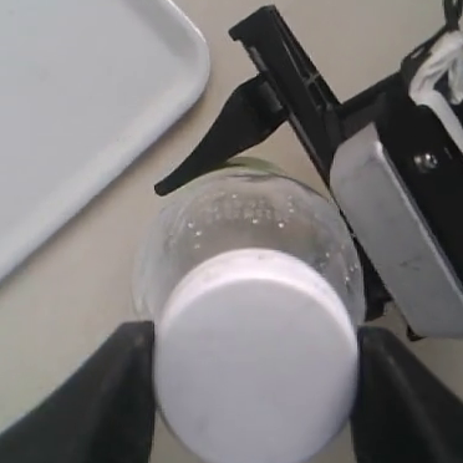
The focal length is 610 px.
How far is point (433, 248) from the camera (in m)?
0.178
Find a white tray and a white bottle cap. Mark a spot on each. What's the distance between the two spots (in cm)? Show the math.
White tray: at (25, 61), depth ≈ 34.0 cm
White bottle cap: at (258, 350), depth ≈ 10.2 cm
Gap across the image ≈ 16.4 cm
Depth gap = 34.0 - 10.2 = 23.8 cm
Straight-line distance = √(gap across the image² + depth gap²) = √(16.4² + 23.8²) = 28.9 cm
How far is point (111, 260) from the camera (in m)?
0.336
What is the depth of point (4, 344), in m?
0.332
